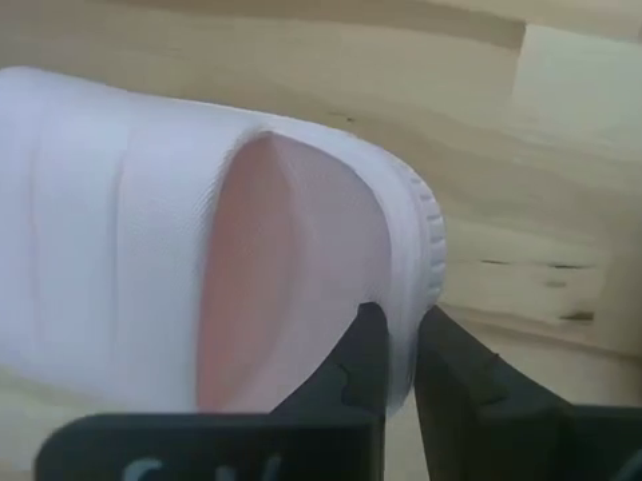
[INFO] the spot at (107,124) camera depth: 11.3 centimetres
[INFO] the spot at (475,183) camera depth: 19.4 centimetres
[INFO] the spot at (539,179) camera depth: 19.0 centimetres
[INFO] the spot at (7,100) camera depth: 11.6 centimetres
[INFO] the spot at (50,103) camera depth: 11.7 centimetres
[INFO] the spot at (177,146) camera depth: 10.9 centimetres
